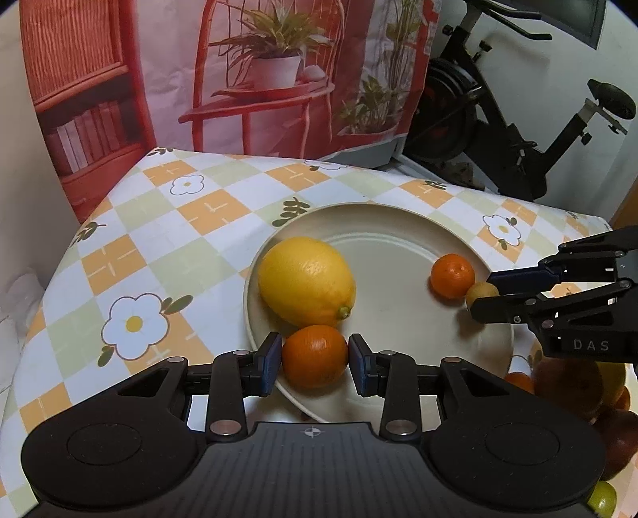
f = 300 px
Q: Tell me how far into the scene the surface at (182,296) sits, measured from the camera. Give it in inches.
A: roughly 8.3 inches
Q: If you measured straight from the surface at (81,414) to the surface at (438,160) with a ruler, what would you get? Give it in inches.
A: roughly 57.2 inches
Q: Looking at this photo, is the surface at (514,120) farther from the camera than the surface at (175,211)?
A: yes
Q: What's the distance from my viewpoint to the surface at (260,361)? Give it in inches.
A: roughly 4.5 inches
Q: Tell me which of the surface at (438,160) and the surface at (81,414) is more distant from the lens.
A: the surface at (438,160)
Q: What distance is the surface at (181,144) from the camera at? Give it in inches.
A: roughly 22.4 inches
